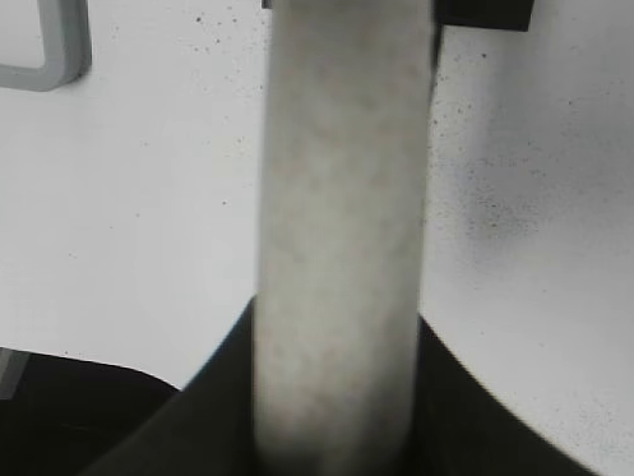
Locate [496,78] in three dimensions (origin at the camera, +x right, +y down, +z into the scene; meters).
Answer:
(0.056, -0.050, 0.192)

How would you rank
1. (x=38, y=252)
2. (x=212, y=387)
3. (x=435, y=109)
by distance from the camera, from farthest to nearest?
1. (x=38, y=252)
2. (x=435, y=109)
3. (x=212, y=387)

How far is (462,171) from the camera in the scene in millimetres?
210

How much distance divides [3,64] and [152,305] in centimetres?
10.6

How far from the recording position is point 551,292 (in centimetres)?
23.1

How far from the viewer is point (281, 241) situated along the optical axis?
62 millimetres

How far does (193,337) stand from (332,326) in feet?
0.70

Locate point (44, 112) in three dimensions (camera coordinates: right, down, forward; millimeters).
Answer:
(-94, -43, 220)

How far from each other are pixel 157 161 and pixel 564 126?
139mm

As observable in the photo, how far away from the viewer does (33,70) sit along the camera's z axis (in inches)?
8.11

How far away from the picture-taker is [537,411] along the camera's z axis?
263mm

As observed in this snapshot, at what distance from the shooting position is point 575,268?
224 mm

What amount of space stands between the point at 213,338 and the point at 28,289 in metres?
0.08

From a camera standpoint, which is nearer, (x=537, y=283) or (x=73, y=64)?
(x=73, y=64)

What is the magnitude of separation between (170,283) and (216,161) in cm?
6.1

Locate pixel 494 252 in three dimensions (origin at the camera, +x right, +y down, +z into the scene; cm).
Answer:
(6.4, 0.5, 22.5)

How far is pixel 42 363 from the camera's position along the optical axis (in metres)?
0.36

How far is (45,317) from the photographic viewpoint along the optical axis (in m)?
0.27

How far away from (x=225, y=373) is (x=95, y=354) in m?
0.21

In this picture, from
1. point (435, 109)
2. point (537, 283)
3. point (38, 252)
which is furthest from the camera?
point (38, 252)

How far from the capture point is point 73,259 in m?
0.25

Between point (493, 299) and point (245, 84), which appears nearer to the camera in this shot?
point (245, 84)

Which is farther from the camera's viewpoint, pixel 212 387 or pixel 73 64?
pixel 73 64
